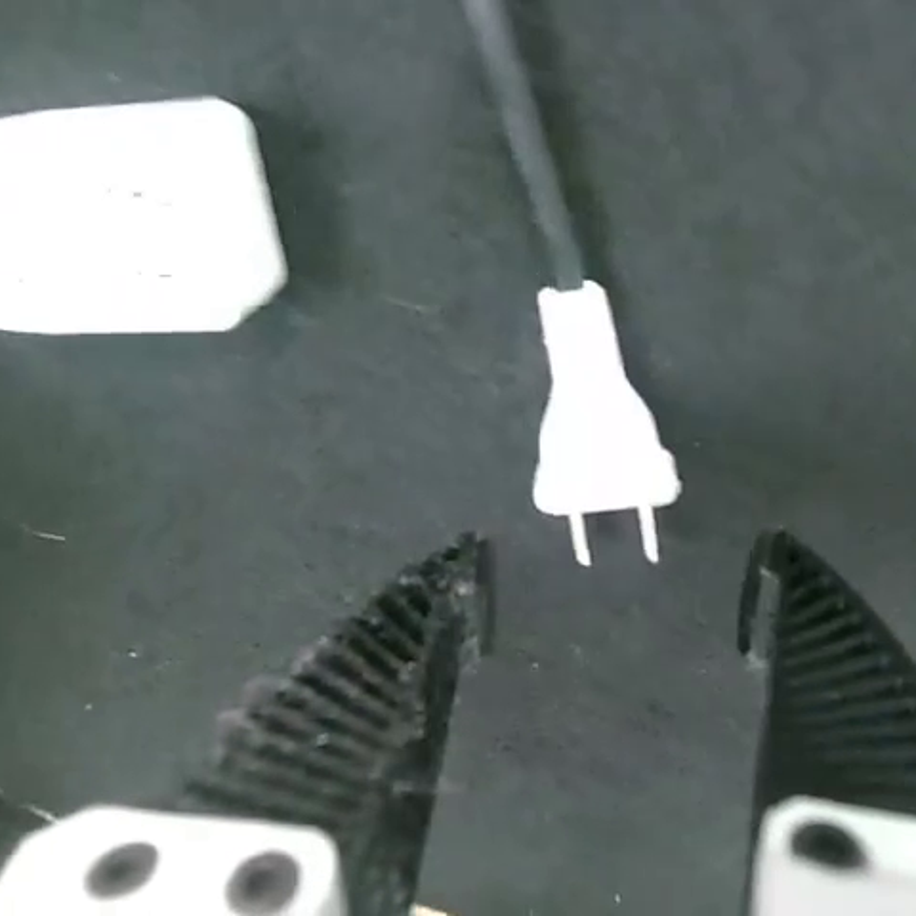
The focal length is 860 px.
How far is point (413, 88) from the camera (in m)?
0.128
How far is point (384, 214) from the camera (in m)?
0.138
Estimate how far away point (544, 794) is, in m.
0.210
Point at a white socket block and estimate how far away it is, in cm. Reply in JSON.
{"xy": [113, 214], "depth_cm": 12.5}
